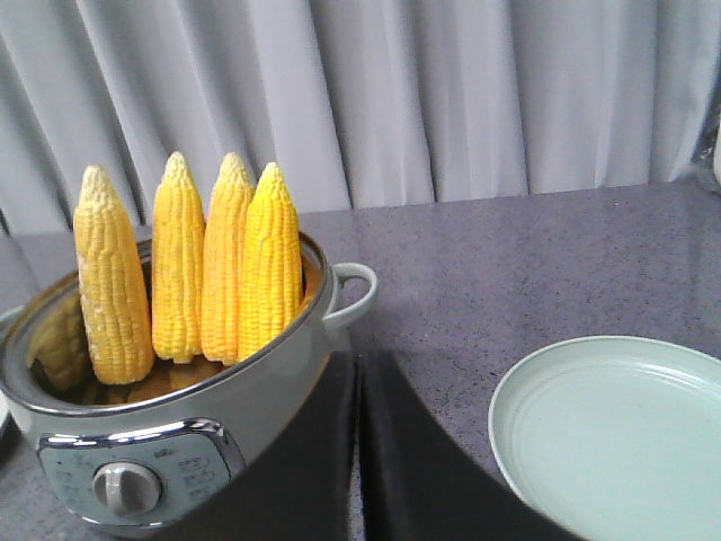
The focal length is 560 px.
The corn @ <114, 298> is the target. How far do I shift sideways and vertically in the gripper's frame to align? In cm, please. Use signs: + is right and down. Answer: (-19, 12)
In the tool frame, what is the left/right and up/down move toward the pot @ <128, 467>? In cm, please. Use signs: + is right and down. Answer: (-13, 16)
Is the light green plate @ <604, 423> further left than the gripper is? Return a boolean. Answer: False
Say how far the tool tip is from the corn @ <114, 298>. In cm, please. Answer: 37
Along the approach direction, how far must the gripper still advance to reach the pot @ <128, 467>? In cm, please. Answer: 16
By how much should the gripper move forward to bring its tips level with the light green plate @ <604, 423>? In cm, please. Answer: 24
